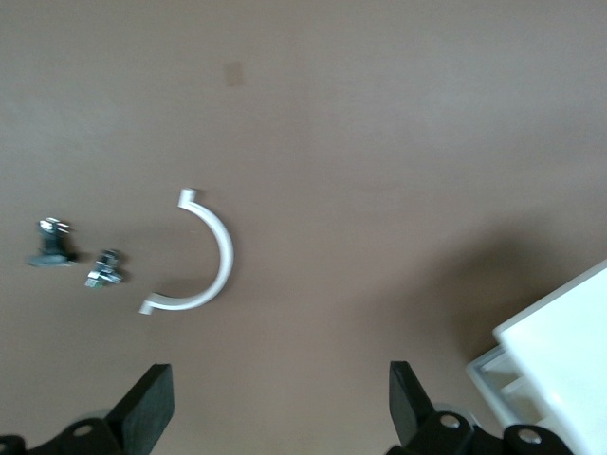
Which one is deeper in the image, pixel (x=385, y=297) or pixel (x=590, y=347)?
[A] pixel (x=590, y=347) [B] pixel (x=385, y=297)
[B]
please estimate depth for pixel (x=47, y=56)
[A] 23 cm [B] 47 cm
[B]
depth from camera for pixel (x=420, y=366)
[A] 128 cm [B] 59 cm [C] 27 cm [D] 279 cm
[B]
